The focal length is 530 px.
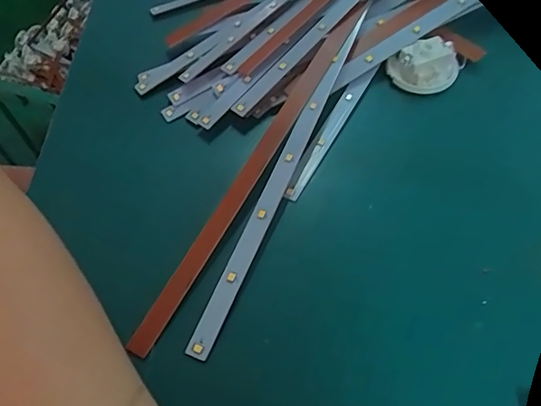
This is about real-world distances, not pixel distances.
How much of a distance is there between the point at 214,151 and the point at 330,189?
2.70 inches

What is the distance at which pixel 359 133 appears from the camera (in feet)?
0.985

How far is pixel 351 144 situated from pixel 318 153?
0.037m

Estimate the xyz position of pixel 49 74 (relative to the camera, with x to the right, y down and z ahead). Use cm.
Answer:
(-46.5, -27.0, 111.9)

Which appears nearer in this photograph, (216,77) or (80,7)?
(216,77)

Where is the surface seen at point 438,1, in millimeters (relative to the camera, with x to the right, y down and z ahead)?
(93, -112, 296)

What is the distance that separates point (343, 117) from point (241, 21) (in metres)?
0.088

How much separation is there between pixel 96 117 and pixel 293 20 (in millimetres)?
125

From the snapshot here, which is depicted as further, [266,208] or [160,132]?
[160,132]

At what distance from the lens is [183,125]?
11.59 inches

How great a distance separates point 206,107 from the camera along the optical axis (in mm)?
289

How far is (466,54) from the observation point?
28.8 cm

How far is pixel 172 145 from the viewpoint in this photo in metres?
0.295

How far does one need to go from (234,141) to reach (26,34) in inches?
41.80

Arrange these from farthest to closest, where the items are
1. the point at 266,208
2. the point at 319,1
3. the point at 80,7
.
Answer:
the point at 80,7
the point at 319,1
the point at 266,208

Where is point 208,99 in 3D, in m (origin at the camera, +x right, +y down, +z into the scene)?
(-0.034, -0.057, 0.293)

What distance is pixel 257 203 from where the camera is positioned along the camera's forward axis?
0.821ft

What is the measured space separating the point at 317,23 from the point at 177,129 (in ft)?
0.320

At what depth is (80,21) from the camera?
47.58 inches

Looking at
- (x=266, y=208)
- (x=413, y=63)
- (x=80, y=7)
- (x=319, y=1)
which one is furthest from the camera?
(x=80, y=7)

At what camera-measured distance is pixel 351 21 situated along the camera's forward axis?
0.994 ft

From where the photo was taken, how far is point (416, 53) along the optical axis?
0.924 ft
